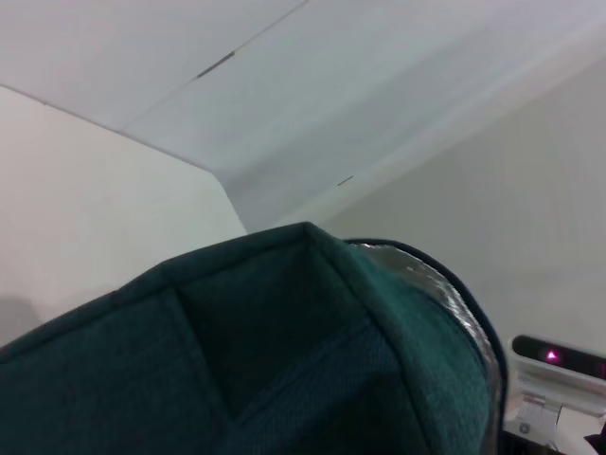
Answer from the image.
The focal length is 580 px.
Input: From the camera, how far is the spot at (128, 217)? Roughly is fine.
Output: 53 cm.
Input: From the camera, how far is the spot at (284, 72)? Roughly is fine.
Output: 63 cm.
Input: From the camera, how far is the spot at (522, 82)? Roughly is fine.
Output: 115 cm.
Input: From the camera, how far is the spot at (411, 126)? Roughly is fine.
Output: 107 cm.
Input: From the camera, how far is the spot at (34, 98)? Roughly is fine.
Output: 47 cm.
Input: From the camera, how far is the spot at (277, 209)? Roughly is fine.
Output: 118 cm.
